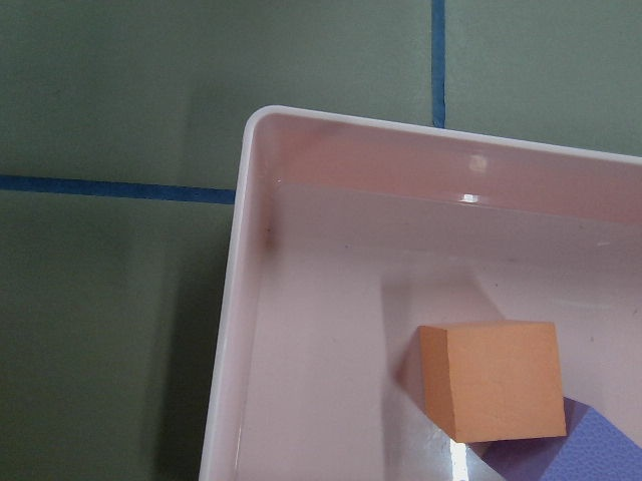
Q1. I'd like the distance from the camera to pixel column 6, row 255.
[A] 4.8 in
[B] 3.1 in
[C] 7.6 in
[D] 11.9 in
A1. D

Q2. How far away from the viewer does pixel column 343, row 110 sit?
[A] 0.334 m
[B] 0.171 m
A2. A

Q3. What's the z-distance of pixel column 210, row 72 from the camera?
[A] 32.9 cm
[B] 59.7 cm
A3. A

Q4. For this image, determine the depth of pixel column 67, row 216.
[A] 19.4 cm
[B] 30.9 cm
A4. B

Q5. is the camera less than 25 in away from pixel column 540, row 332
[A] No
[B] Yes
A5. B

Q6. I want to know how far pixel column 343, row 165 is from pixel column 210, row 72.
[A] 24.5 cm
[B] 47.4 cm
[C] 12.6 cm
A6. C

